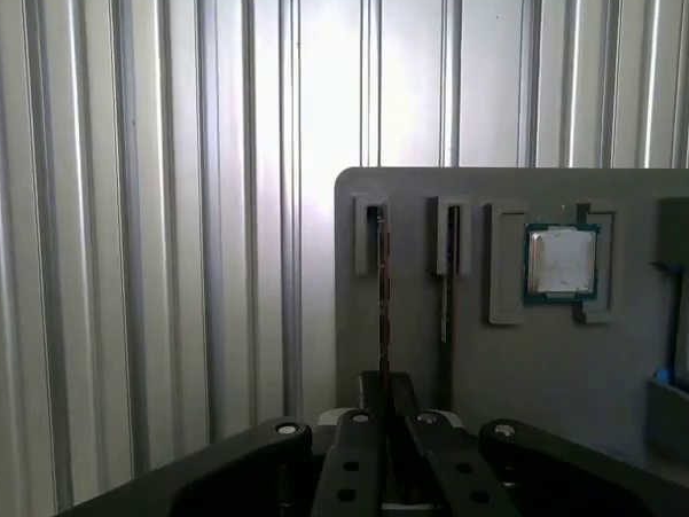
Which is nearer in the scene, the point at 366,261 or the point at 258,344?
the point at 366,261

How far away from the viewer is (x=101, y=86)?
8.62 inches

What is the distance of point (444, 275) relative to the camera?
210mm

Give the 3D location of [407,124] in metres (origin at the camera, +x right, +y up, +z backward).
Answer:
(0.031, 0.066, -0.222)

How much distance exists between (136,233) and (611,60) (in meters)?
0.25

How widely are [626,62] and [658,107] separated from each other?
1.10 inches

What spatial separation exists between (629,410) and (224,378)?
210mm

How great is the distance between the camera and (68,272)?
0.743 feet

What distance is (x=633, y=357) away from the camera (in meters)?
0.23

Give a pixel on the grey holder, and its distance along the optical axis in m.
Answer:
(522, 365), 0.225 m

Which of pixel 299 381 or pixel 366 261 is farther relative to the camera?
pixel 299 381

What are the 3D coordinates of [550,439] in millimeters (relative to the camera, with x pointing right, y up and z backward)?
(47, -42, -102)

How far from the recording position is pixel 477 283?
21.9 cm

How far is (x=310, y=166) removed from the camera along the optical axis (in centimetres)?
22.3

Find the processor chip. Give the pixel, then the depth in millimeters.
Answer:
[562,261], 210 millimeters

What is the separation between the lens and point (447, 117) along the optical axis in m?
0.22

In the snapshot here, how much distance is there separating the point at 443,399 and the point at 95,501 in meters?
0.17

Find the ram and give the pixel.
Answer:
[381, 286]

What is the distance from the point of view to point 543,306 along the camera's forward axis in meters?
0.22
